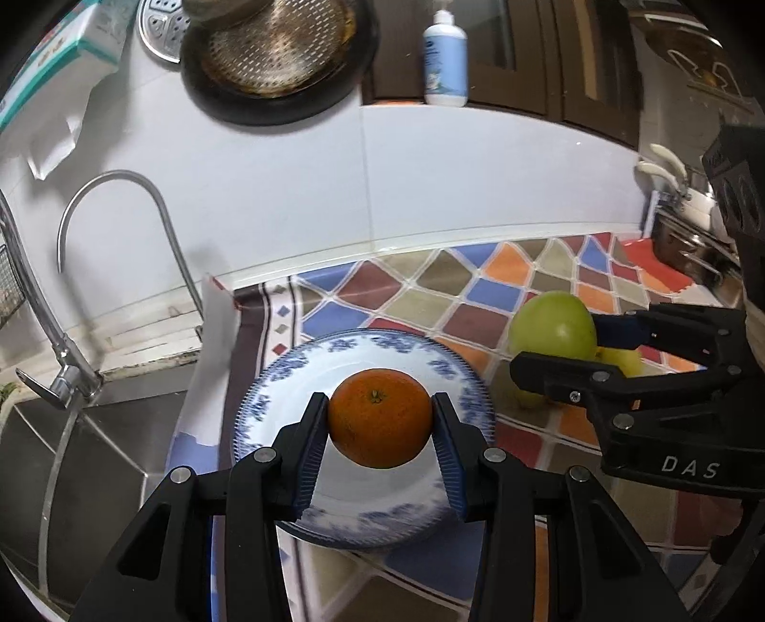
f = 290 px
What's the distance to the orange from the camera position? 98 mm
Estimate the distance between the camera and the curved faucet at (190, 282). 264 mm
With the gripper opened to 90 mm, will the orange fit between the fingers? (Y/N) Y
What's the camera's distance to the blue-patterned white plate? 174 mm
